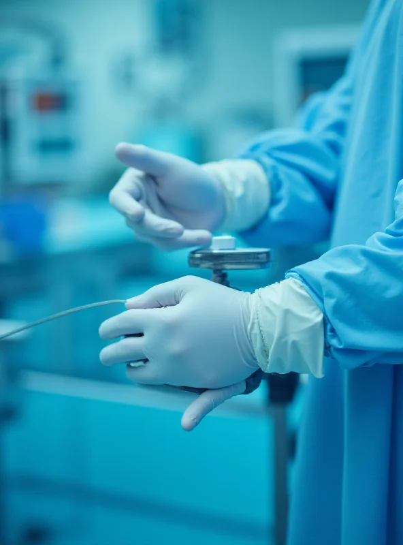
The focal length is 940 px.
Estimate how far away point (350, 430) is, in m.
1.05
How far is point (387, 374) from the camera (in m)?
1.04
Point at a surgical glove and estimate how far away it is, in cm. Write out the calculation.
Position in the image: (187, 197)
Edge pixels: (111, 193), (269, 201)
Apparent size = √((269 − 111)² + (201 − 193)²) = 158 px
Real size ≈ 20.3 cm
Depth = focal length × real size ÷ apparent size = 940 × 20.3 ÷ 158 = 120.8 cm
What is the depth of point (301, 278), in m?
0.96
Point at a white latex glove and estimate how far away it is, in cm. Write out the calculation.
Position in the image: (186, 340)
Edge pixels: (105, 321), (254, 357)
Apparent size = √((254 − 105)² + (357 − 321)²) = 153 px
Real size ≈ 15.9 cm
Depth = focal length × real size ÷ apparent size = 940 × 15.9 ÷ 153 = 97.7 cm
